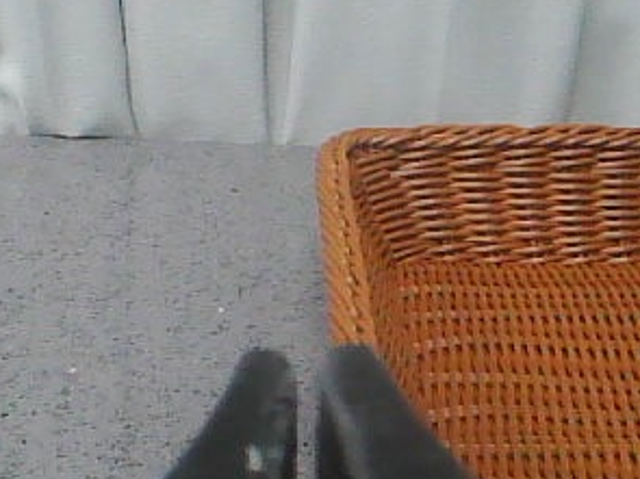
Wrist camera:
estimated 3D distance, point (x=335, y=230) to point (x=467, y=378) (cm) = 7.6
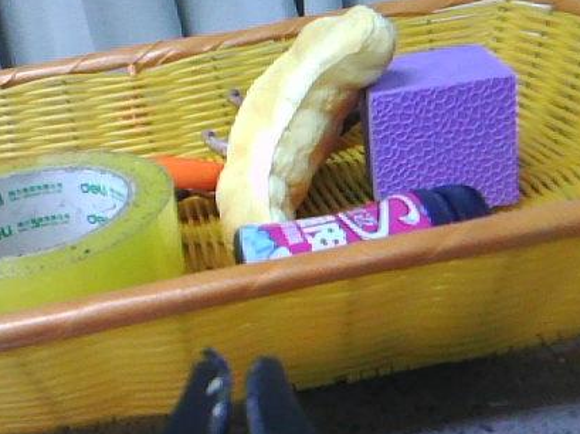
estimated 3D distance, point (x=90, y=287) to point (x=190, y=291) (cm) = 6.1
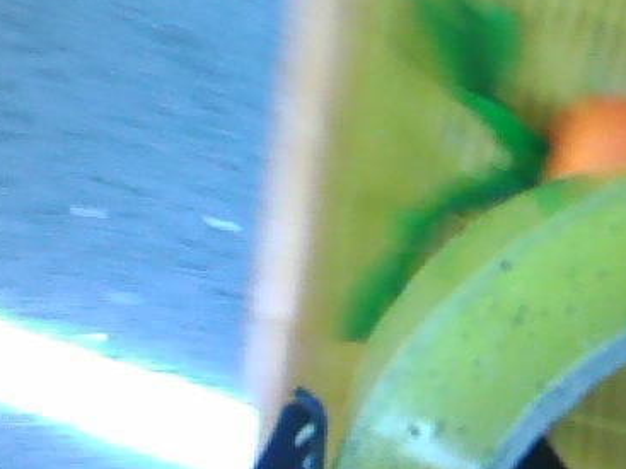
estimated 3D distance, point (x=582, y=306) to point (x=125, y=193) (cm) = 18.8
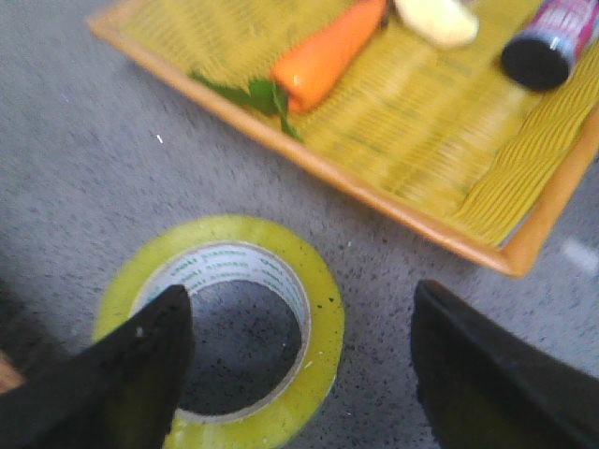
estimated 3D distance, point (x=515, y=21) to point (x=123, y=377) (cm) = 41.3
